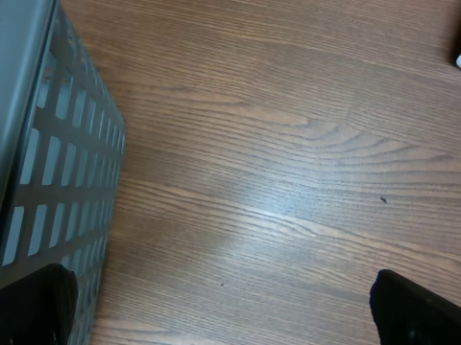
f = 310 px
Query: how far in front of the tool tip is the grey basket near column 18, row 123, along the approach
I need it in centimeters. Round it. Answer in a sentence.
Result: Counting only the direction the gripper points, the grey basket near column 18, row 123 is ahead of the jaw tips by 3 cm.
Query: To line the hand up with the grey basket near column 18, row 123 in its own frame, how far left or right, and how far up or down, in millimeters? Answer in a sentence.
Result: To center the grey basket near column 18, row 123 on the tool axis, the gripper moves 70 mm left and 41 mm up.
